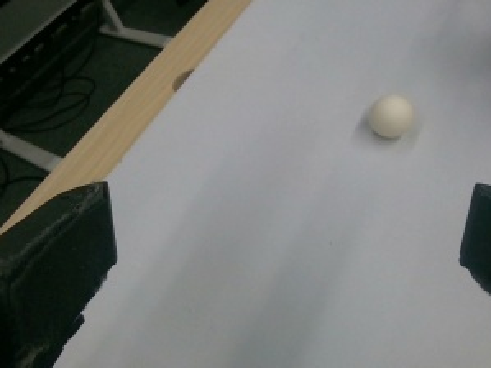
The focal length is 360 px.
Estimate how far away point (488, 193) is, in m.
0.070
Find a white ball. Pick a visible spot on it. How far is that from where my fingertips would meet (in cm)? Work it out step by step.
Where the fingertips would meet: at (286, 194), depth ≈ 11.4 cm
White ball: at (391, 115), depth ≈ 31.9 cm
Forward = object depth - fingertip depth = 31.9 - 11.4 = 20.5 cm
Right of the fingertips ≈ 11.2 cm
Down from the fingertips ≈ -5.7 cm
Total distance = sqrt(forward^2 + right^2 + down^2) = sqrt(20.5^2 + 11.2^2 + (-5.7)^2) = 24.0 cm
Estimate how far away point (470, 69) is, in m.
0.375
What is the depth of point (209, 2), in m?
0.584
